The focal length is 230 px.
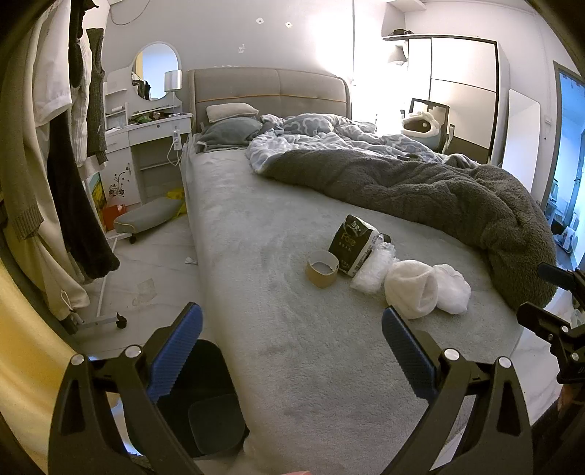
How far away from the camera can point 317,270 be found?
0.295 m

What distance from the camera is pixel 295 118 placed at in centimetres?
144.5

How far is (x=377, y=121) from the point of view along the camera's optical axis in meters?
2.203

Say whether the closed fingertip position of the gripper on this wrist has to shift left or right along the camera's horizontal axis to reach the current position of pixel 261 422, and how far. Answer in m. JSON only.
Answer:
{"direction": "left", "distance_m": 0.027}

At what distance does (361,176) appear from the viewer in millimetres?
496

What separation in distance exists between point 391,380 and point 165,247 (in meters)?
1.195

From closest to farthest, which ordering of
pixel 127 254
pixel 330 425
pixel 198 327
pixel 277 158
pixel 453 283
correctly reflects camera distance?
pixel 198 327
pixel 330 425
pixel 453 283
pixel 277 158
pixel 127 254

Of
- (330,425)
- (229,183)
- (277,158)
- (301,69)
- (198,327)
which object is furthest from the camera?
(301,69)

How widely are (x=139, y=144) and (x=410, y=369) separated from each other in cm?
190.1

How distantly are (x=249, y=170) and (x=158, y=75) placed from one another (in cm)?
151.3

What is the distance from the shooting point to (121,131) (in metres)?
1.083

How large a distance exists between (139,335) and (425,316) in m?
0.856

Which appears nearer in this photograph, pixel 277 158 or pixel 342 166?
pixel 342 166

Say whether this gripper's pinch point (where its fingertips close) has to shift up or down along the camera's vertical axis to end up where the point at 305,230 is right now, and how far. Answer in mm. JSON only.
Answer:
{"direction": "up", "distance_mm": 55}

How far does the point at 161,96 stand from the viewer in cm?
130.2

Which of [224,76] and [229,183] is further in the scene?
[224,76]

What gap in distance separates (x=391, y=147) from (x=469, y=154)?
3.691 feet

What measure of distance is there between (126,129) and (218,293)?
1.546 metres

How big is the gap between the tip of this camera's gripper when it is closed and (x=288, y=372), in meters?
0.111

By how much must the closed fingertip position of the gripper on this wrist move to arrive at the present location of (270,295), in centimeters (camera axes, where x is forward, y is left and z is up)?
(14.7, 2.6, -3.3)

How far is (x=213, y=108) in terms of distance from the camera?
1.326 metres

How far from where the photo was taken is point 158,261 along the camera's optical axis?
983mm

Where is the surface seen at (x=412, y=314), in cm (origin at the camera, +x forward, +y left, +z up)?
(22.2, -13.9, -8.3)

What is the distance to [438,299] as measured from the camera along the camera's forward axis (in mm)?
228

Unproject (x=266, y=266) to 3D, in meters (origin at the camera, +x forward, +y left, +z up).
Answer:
(0.324, 0.035, -0.036)

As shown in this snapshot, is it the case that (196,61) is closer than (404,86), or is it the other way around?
(196,61)

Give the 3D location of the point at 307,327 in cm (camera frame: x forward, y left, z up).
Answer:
(23.5, -1.8, -9.4)
